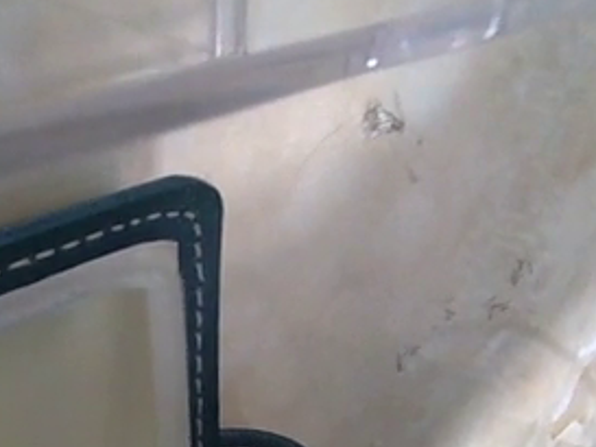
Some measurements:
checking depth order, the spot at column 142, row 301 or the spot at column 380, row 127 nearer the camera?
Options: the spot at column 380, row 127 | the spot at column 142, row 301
the spot at column 142, row 301

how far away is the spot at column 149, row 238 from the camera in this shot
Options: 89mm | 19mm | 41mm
89mm

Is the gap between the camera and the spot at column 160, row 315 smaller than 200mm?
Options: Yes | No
Yes

